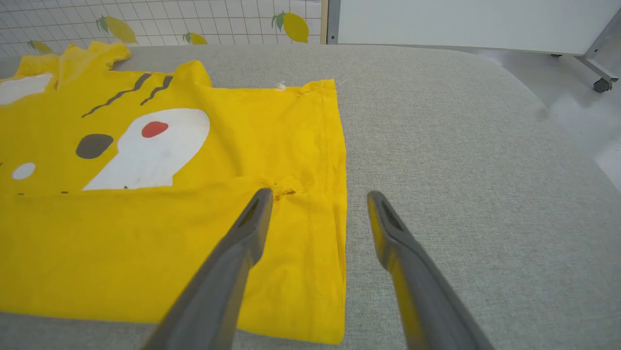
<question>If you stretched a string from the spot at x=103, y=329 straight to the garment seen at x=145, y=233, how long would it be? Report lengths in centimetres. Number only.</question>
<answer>5.9</answer>
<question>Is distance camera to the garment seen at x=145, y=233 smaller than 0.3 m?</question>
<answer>yes</answer>
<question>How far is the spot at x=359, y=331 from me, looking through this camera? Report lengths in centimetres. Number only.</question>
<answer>13.8</answer>
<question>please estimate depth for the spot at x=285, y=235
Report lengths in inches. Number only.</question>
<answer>6.3</answer>
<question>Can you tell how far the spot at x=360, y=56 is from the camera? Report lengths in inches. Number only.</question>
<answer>13.4</answer>
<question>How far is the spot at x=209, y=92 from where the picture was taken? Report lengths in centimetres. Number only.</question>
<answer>22.9</answer>
